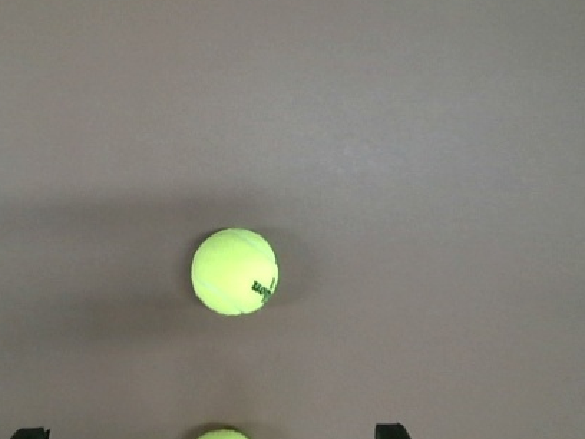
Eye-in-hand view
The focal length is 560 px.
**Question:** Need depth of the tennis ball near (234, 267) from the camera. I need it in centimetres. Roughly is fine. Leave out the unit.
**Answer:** 42

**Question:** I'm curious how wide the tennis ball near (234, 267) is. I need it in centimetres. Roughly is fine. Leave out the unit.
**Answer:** 7

